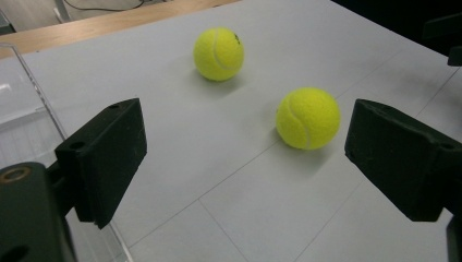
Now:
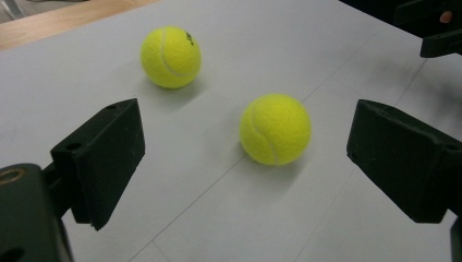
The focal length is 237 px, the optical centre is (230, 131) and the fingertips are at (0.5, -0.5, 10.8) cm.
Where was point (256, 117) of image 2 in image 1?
[293, 104]
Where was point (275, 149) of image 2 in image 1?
[308, 131]
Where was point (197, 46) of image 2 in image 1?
[242, 45]
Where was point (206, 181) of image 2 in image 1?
[244, 158]
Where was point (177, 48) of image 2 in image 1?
[226, 45]
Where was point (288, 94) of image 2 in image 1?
[321, 89]
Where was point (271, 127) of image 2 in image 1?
[307, 112]
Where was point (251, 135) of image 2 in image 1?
[287, 119]
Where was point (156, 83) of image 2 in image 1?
[203, 75]
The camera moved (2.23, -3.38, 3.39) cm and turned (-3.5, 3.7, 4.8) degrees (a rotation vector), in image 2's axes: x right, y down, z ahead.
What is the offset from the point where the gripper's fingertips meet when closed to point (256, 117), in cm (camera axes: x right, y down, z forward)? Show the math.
Same point in image 1: (293, 104)
Lens distortion: small
Without the rotation = (293, 104) rotated by (3.5, -3.7, -4.8) degrees = (274, 85)
Disparity in y = 85 - 117 = -32 px
Pixels from centre = 85 - 131 = -46 px
Depth = (focal length * move down - pixels from centre * move ahead) / disparity = (237 * (-3.38) - (-46) * 3.39) / (-32) = (-801.06 - (-155.94)) / (-32) = -645.12 / (-32) = 20.2 cm
Right of the camera = (x - centre x) * depth / focal length = (256 - 230) * 20.2 / 237 = 2.2 cm
Down from the camera = (y - centre y) * depth / focal length = (117 - 131) * 20.2 / 237 = -1.2 cm
Offset = (right, down, depth) - fingertips = (2.2, -1.2, 20.2) - (0.5, -0.5, 10.8) = (1.7, -0.7, 9.4) cm
Would the fingertips close on that exact spot? no
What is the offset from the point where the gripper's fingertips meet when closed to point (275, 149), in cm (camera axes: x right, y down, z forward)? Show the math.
Same point in image 1: (308, 131)
Lens distortion: small
Without the rotation = (308, 131) rotated by (3.5, -3.7, -4.8) degrees = (291, 111)
Disparity in y = 111 - 149 = -38 px
Pixels from centre = 111 - 131 = -20 px
Depth = (focal length * move down - pixels from centre * move ahead) / disparity = (237 * (-3.38) - (-20) * 3.39) / (-38) = (-801.06 - (-67.8)) / (-38) = -733.26 / (-38) = 19.3 cm
Right of the camera = (x - centre x) * depth / focal length = (275 - 230) * 19.3 / 237 = 3.7 cm
Down from the camera = (y - centre y) * depth / focal length = (149 - 131) * 19.3 / 237 = 1.5 cm
Offset = (right, down, depth) - fingertips = (3.7, 1.5, 19.3) - (0.5, -0.5, 10.8) = (3.2, 2.0, 8.5) cm
Would the fingertips close on that exact spot? no
